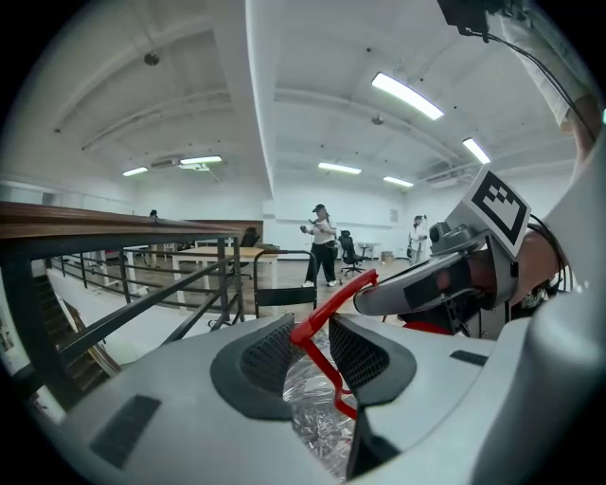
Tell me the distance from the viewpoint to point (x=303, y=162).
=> 434 cm.
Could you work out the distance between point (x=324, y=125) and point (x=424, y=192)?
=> They're about 490 cm apart.
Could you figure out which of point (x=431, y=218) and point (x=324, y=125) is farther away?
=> That's point (x=431, y=218).
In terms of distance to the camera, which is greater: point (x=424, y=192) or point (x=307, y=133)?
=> Probably point (x=424, y=192).
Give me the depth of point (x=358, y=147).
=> It's 349 cm away.
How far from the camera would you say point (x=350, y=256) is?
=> Maybe 351 cm.
